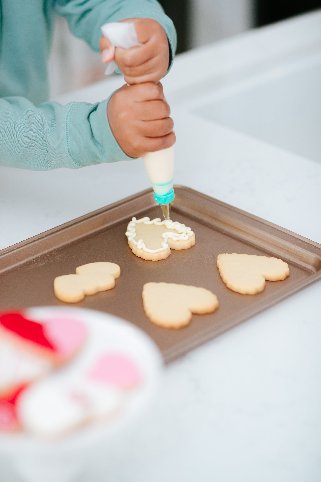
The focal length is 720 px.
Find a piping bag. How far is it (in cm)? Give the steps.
Position in the image: (151, 159)
Edges: (116, 21), (168, 218)
Size in pixels = sqrt((168 - 116)**2 + (218 - 21)**2) = 204 px
Actual size ~ 21.5 cm
Distance from the camera = focal length * actual size / size in pixels = 720 * 21.5 / 204 = 75.9 cm
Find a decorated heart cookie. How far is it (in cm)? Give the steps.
Position in the image: (76, 397)
Edges: (20, 422), (138, 370)
Size in pixels = sqrt((138 - 20)**2 + (422 - 370)**2) = 129 px
Actual size ~ 8.8 cm
Distance from the camera = focal length * actual size / size in pixels = 720 * 8.8 / 129 = 49.1 cm
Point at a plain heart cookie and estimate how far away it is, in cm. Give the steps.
Position in the image: (176, 303)
Edges: (143, 303), (217, 303)
Size in pixels = 217 - 143 = 74 px
Actual size ~ 7.3 cm
Distance from the camera = focal length * actual size / size in pixels = 720 * 7.3 / 74 = 71.0 cm
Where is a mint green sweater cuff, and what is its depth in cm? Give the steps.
Position in the image: (91, 134)
Edges: (77, 102), (102, 161)
Size in pixels = sqrt((102 - 77)**2 + (161 - 102)**2) = 64 px
Actual size ~ 7.0 cm
Distance from the camera = focal length * actual size / size in pixels = 720 * 7.0 / 64 = 78.8 cm
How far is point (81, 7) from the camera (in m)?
1.006
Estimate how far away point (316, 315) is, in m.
0.702
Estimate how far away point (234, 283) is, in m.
0.730
